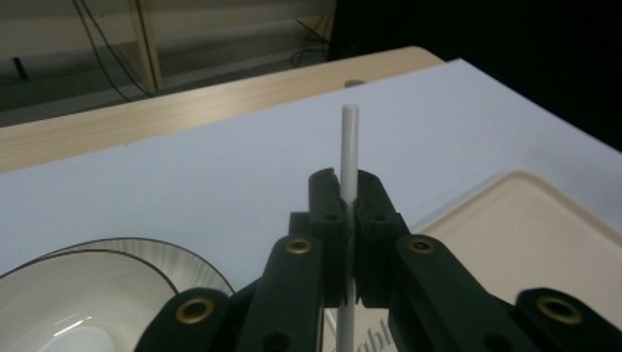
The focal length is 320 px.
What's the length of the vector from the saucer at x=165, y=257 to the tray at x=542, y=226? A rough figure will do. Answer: Roughly 37cm
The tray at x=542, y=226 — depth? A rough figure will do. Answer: Roughly 34cm
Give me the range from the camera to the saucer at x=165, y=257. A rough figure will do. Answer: Roughly 23cm
